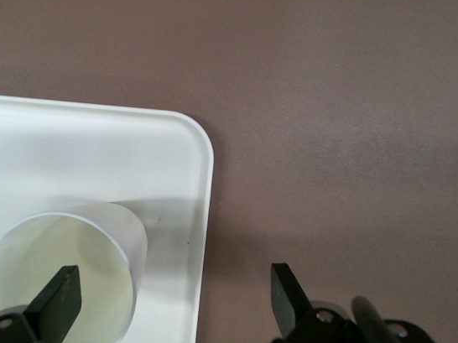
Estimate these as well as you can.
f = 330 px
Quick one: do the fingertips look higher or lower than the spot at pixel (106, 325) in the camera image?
Higher

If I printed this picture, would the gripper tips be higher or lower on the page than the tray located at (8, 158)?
Lower

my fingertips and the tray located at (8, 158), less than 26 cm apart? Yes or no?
Yes

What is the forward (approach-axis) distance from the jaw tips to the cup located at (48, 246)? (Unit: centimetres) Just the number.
5.3

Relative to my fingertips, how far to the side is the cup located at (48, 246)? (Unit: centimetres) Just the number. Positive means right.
-8.9

